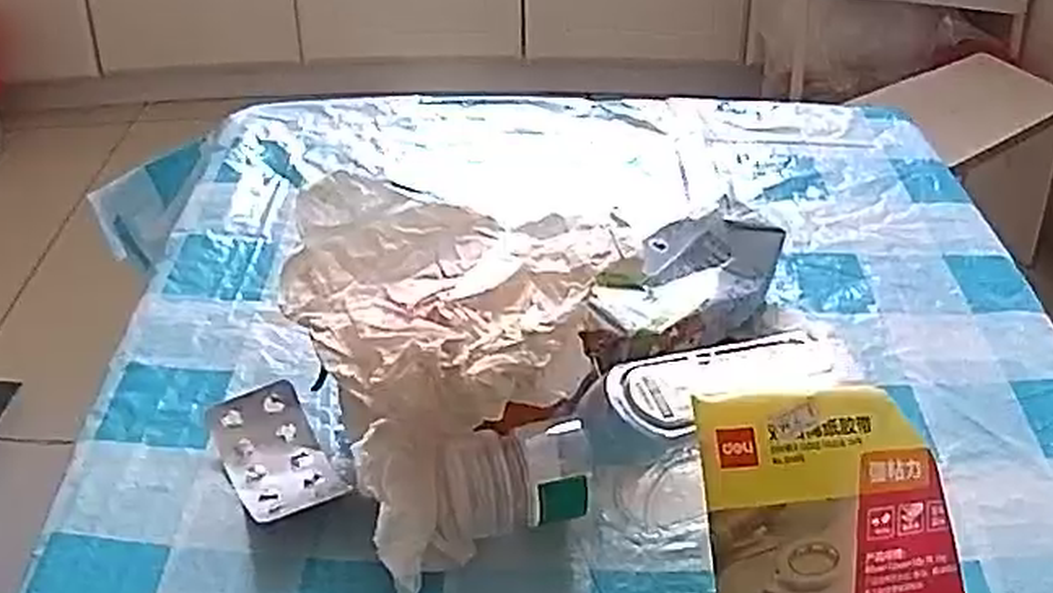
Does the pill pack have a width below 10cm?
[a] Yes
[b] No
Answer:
[a]
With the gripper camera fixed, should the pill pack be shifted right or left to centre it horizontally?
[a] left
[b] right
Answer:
[b]
